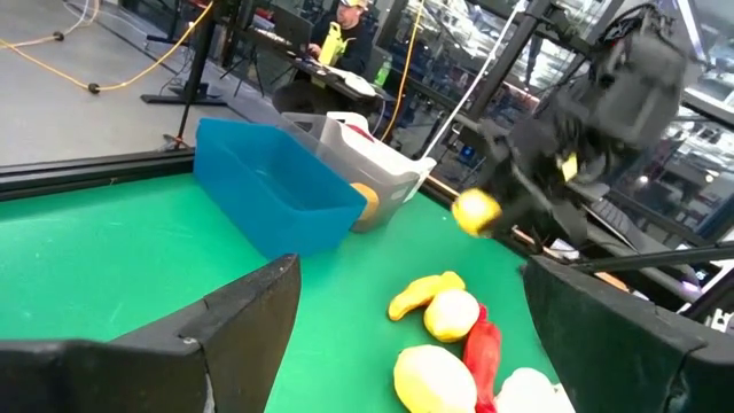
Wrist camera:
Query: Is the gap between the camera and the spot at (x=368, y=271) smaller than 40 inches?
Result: Yes
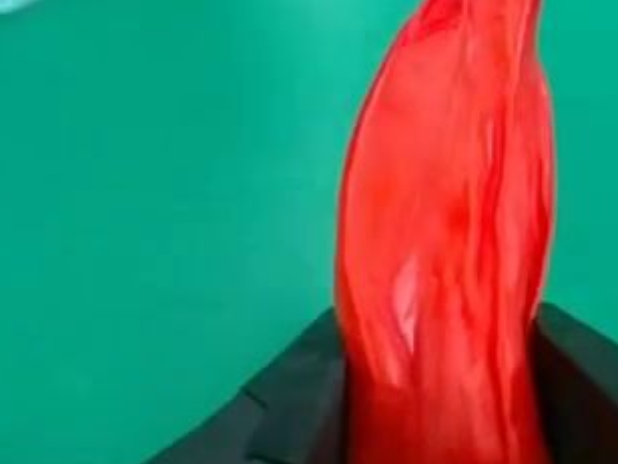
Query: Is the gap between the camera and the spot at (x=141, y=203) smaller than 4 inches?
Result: No
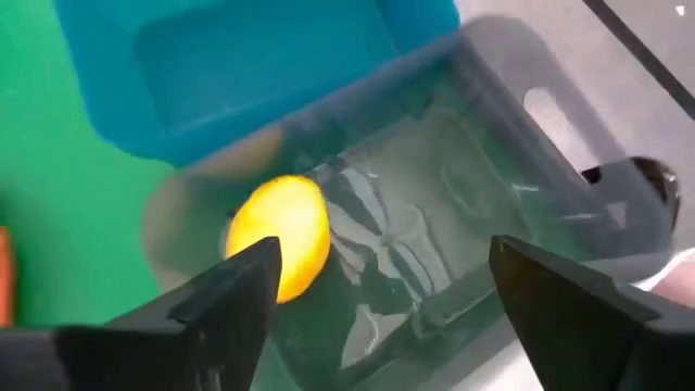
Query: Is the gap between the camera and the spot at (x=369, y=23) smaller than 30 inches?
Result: Yes
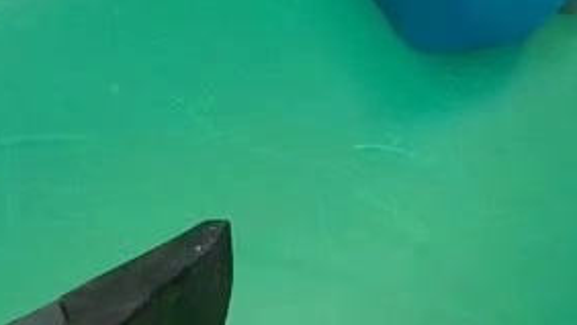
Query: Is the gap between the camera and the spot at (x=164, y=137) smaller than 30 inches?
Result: Yes
